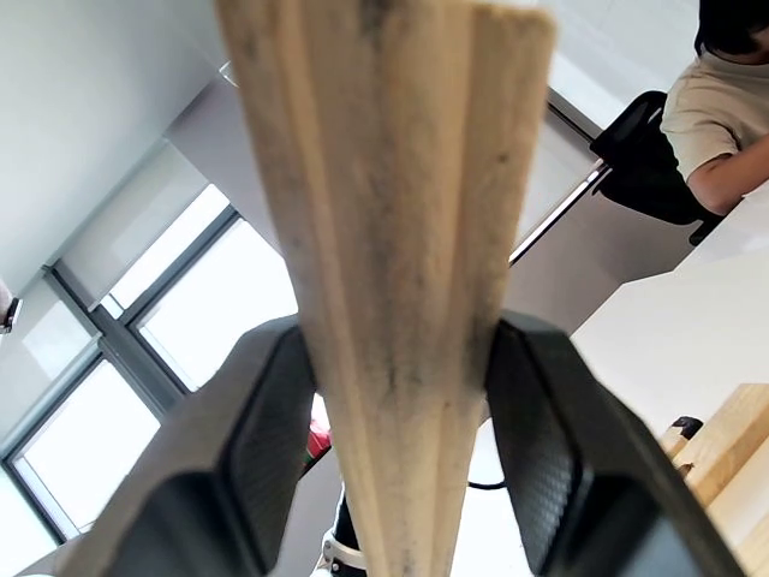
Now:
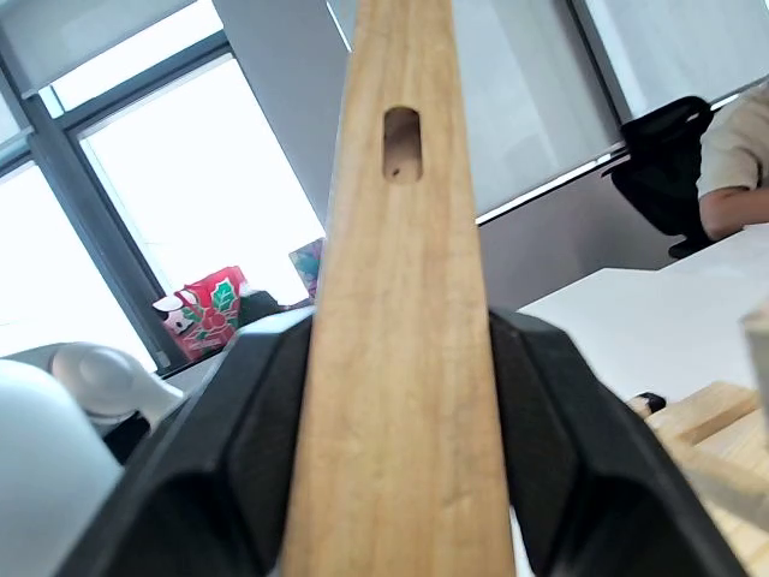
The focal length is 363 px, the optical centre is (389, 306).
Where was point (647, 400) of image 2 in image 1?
[681, 429]
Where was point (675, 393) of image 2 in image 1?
[711, 408]
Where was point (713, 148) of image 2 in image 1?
[676, 132]
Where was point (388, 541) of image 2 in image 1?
out of view
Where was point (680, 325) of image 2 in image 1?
[704, 324]
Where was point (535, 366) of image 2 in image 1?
on the gripper
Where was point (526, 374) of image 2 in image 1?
on the gripper
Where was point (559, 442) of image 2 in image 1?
on the gripper
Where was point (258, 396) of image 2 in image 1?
on the gripper
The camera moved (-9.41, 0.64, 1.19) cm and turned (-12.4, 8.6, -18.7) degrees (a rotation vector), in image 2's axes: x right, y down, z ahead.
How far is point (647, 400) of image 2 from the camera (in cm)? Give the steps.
Same point in image 1: (681, 429)
Lens distortion: small
Corrected for the turn = (681, 429) rotated by (12.4, -8.6, 18.7) degrees = (553, 405)
Disparity in x = 553 - 647 = -94 px
Pixels from centre = 553 - 389 = 164 px
Depth = (focal length × move right - pixels from centre × move ahead) / disparity = (363 × (-9.41) - 164 × 1.19) / (-94) = (-3415.83 - 195.16) / (-94) = -3610.99 / (-94) = 38.4 cm
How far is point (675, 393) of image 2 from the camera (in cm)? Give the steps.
Same point in image 1: (711, 408)
Lens distortion: small
Corrected for the turn = (711, 408) rotated by (12.4, -8.6, 18.7) degrees = (582, 396)
Disparity in x = 582 - 675 = -93 px
Pixels from centre = 582 - 389 = 193 px
Depth = (focal length × move right - pixels from centre × move ahead) / disparity = (363 × (-9.41) - 193 × 1.19) / (-93) = (-3415.83 - 229.67) / (-93) = -3645.5 / (-93) = 39.2 cm
